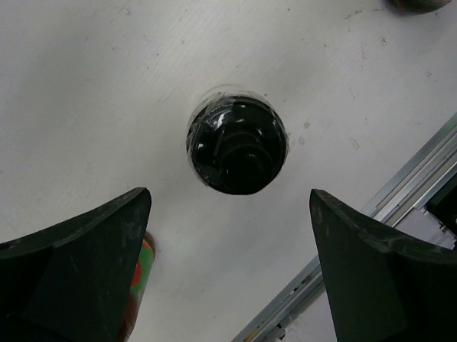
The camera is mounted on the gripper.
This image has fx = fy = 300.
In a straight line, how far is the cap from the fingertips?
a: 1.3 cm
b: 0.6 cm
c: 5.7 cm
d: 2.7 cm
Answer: d
